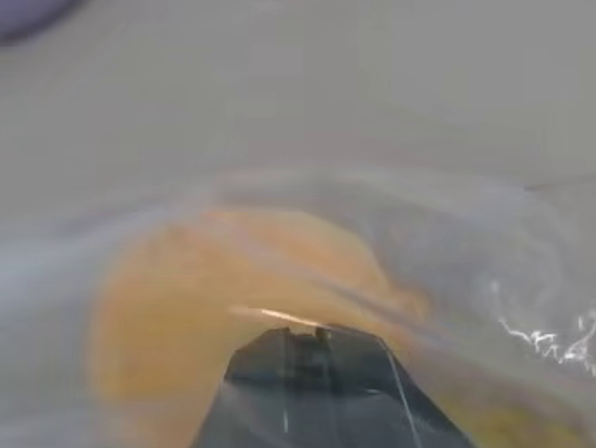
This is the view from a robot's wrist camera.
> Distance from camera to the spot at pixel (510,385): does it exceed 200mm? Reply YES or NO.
NO.
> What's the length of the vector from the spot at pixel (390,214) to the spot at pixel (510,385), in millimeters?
66mm.
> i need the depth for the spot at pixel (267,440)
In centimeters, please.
9.6cm.
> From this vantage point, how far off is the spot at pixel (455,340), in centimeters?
13.7cm.
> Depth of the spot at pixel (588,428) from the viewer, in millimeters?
117mm.
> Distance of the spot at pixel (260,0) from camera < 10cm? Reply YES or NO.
NO.
